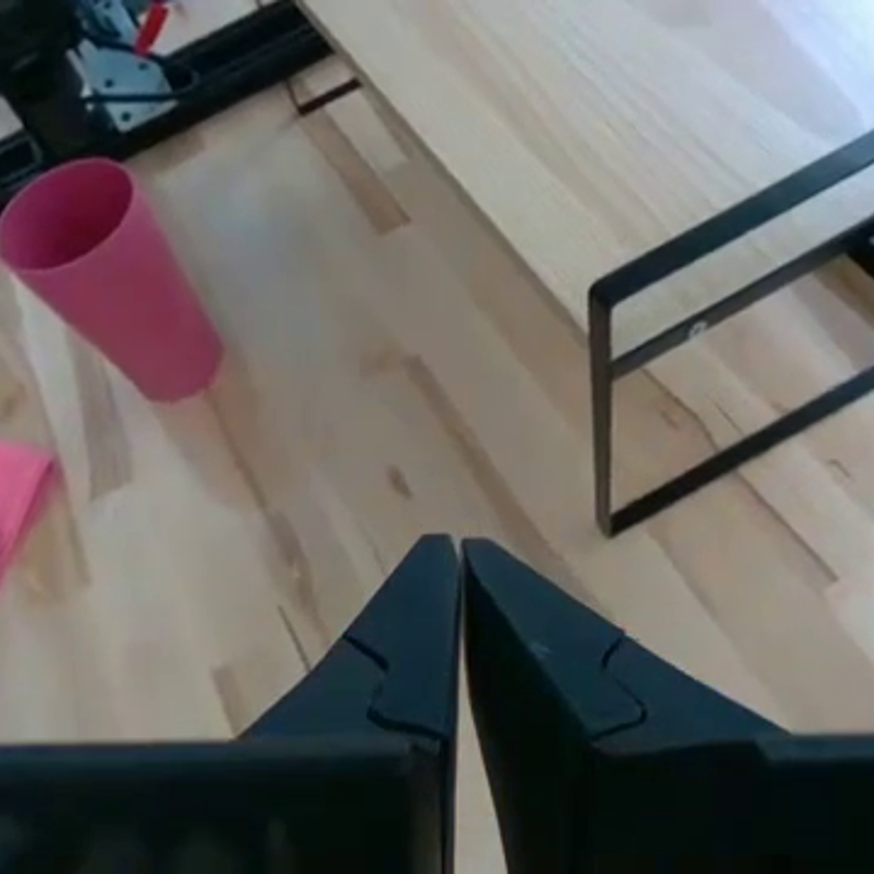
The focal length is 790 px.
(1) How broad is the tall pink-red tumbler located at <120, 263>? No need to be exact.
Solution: 7 centimeters
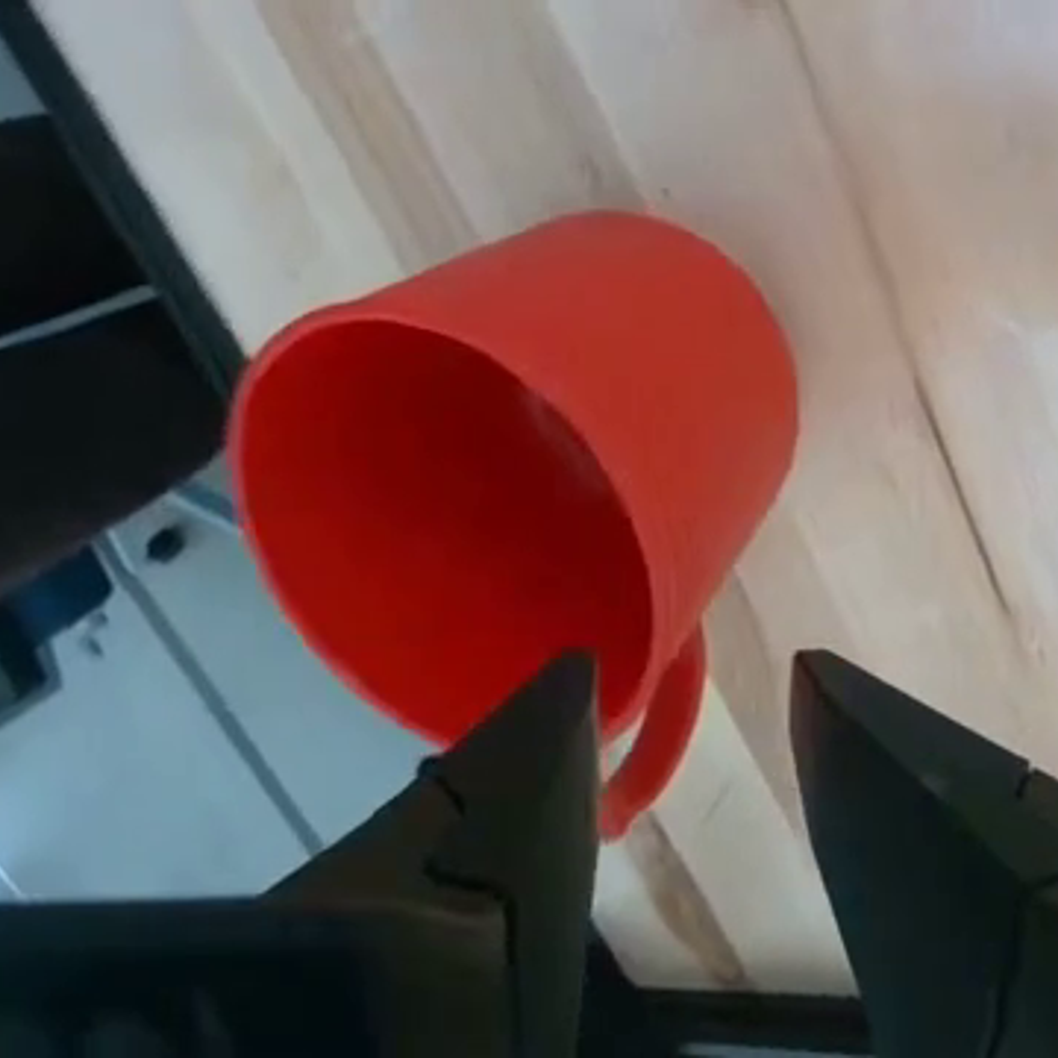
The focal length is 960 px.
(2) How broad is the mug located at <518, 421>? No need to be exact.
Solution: 9 centimeters
